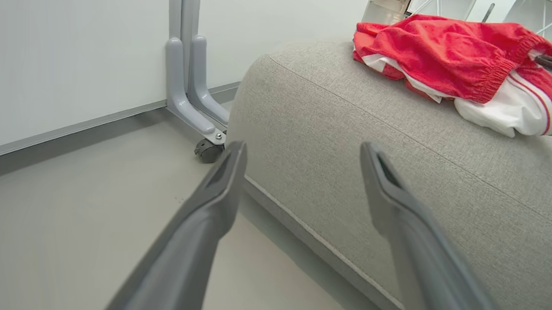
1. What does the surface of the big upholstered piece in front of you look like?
It has a finely flecked, woven fabric texture with a seam running along it.
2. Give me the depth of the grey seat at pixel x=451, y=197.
30.7cm
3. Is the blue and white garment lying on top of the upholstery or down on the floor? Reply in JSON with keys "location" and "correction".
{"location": "on top of the upholstery", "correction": "the garment is red and white, not blue and white"}
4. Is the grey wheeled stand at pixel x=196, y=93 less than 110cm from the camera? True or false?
true
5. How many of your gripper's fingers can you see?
You can see two gripper fingers.
